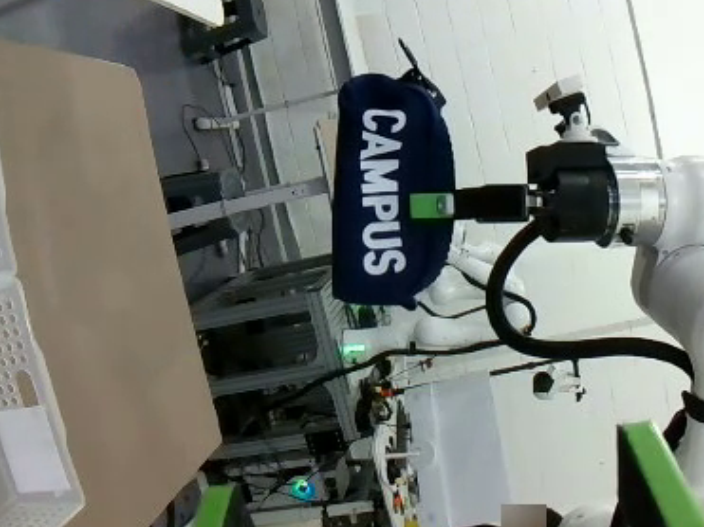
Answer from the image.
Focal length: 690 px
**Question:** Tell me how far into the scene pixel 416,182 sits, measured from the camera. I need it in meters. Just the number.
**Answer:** 0.59

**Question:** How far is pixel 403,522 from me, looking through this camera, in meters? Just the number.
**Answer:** 2.33

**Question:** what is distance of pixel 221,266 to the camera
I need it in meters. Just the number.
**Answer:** 3.26

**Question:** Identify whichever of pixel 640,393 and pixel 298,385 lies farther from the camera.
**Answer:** pixel 640,393

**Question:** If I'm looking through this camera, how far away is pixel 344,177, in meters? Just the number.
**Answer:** 0.58

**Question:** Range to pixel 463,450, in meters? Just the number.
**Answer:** 2.42

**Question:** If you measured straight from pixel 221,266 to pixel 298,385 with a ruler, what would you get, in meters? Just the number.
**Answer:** 0.91

